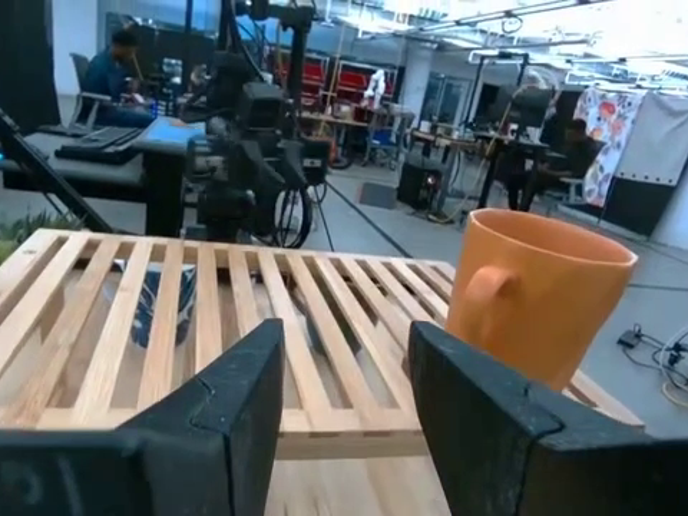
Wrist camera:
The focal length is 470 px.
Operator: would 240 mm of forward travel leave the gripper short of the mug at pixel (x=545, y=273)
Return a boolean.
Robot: false
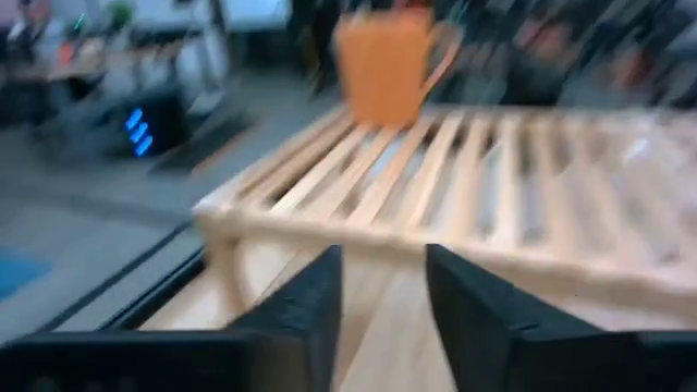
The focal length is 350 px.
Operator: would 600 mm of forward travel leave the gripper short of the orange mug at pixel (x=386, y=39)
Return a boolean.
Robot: false
